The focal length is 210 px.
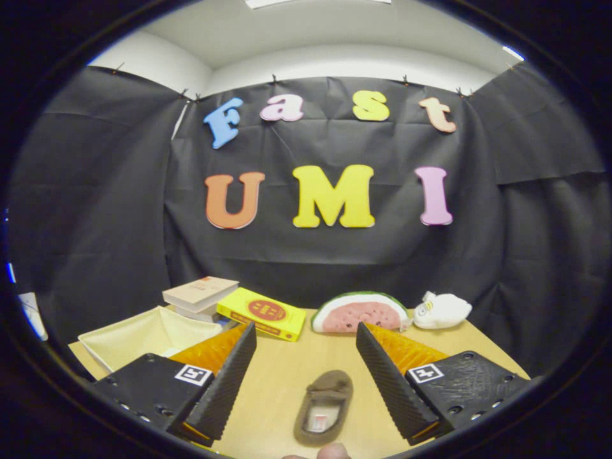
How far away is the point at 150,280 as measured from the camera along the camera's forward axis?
856 millimetres

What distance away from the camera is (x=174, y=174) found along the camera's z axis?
38.73 inches

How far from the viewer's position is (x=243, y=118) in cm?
97.6

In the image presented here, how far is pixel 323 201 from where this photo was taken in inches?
35.73

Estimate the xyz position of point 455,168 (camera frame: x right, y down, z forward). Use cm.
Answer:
(75.2, -35.9, 78.7)

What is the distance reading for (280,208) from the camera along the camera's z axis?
94.0cm

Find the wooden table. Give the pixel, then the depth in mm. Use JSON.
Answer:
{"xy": [293, 370], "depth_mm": 368}

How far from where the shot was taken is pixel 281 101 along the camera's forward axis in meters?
0.937

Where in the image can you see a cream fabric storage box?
(143, 335)

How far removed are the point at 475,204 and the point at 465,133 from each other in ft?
1.566

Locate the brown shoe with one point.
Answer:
(324, 408)

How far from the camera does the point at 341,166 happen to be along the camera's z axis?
89.3 cm

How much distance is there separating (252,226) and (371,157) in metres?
0.673

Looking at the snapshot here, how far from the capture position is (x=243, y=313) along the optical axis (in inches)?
20.88

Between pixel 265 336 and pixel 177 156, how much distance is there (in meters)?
1.182

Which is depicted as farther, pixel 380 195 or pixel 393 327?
pixel 380 195

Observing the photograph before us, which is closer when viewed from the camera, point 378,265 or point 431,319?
point 431,319

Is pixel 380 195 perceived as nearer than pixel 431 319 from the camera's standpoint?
No

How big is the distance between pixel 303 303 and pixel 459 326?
681 mm

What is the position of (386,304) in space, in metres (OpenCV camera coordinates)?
(0.239, 0.256, 0.540)
